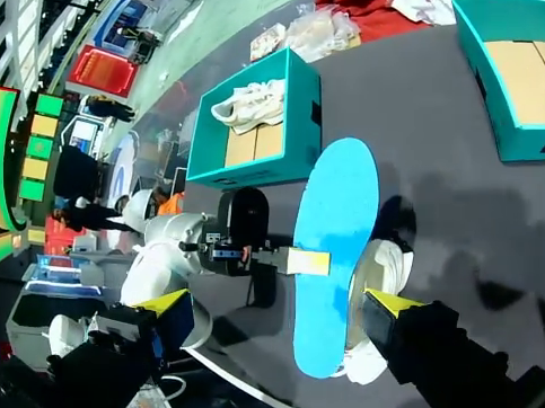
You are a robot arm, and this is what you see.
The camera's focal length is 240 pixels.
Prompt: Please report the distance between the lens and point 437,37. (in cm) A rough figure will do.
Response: about 36 cm

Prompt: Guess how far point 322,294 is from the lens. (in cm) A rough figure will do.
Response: about 22 cm

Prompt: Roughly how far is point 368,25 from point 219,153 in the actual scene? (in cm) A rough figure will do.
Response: about 148 cm

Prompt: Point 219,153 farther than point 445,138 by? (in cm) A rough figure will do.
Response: about 41 cm

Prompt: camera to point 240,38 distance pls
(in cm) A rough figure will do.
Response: about 234 cm

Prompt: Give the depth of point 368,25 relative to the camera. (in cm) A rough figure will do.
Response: about 125 cm

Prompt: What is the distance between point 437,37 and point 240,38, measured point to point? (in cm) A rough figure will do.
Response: about 264 cm

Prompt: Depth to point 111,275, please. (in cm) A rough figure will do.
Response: about 441 cm

